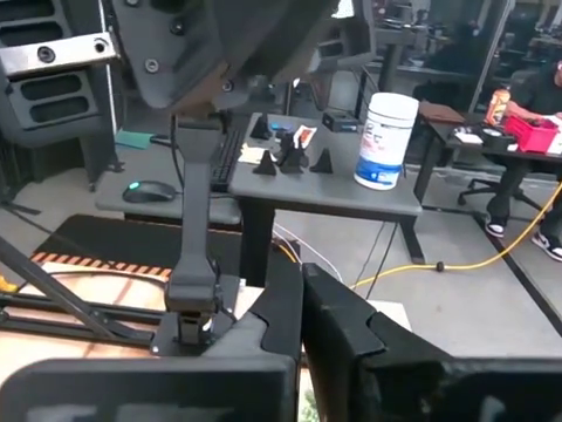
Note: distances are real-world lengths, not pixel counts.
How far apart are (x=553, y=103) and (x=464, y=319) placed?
1.501 m

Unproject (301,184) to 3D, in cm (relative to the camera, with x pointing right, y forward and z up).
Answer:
(5.0, 95.0, 6.5)

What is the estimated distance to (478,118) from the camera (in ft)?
8.124

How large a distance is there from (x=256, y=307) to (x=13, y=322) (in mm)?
750

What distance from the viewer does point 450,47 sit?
3485 millimetres

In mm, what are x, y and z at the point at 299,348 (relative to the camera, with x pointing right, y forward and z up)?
(3, 64, -23)

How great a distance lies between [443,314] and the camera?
203.5 cm

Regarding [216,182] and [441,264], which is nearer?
[216,182]

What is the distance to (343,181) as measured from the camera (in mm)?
991

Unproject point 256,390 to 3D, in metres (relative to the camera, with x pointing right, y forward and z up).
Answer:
(-0.002, 0.035, -0.017)

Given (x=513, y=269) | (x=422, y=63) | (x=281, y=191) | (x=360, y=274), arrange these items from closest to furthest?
1. (x=281, y=191)
2. (x=360, y=274)
3. (x=513, y=269)
4. (x=422, y=63)

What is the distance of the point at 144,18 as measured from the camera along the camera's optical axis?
15.0 centimetres

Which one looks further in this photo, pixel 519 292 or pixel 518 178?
pixel 518 178

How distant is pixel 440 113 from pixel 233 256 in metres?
2.059

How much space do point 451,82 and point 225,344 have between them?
13.265 feet

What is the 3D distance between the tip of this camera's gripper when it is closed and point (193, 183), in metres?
0.451

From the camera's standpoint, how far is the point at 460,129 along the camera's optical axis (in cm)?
225.2

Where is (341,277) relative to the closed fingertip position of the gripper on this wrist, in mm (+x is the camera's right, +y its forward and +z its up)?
(339, 2097, -363)

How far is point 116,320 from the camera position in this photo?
682mm

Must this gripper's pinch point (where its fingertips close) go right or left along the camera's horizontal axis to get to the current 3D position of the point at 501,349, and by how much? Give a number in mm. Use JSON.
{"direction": "right", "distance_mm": 1065}

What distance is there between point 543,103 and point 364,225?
53.62 inches

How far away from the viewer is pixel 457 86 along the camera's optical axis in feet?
11.662

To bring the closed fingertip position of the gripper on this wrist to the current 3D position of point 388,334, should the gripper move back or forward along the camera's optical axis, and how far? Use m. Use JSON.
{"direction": "back", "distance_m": 0.044}

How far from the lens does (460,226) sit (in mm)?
2863

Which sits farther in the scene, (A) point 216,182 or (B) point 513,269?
(B) point 513,269

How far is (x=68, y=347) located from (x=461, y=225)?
283.5cm

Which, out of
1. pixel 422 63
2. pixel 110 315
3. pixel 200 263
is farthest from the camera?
pixel 422 63
